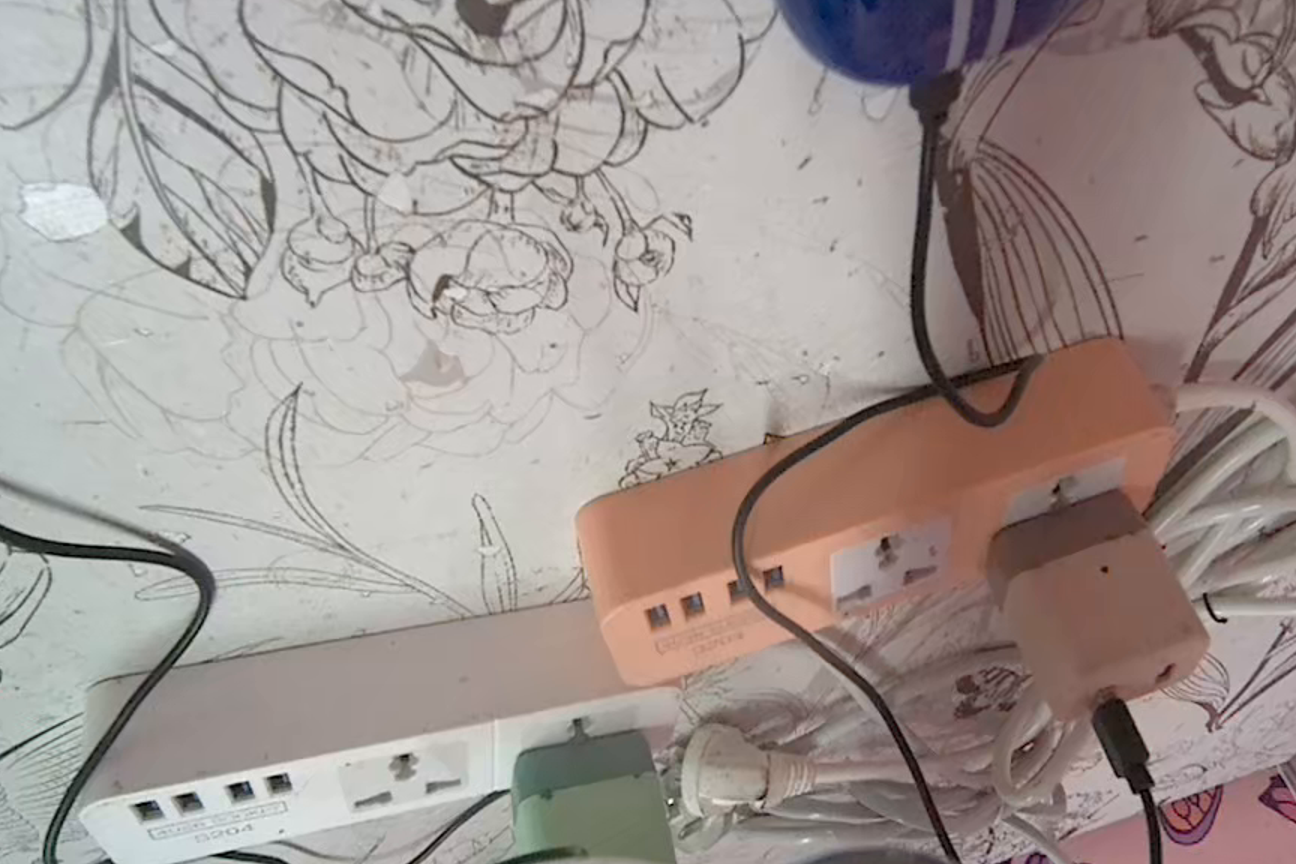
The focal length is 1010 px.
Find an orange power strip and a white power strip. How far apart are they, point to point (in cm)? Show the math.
Orange power strip: at (888, 512), depth ~ 25.7 cm
White power strip: at (288, 743), depth ~ 26.4 cm
Difference in the image plane ~ 16.5 cm
Depth difference = 26.4 - 25.7 = 0.7 cm
Total distance = sqrt(difference in the image plane**2 + depth difference**2) = sqrt(16.5**2 + 0.7**2) = 16.5 cm
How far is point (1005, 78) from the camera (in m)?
0.20
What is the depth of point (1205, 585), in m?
0.39
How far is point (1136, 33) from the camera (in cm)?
20.2
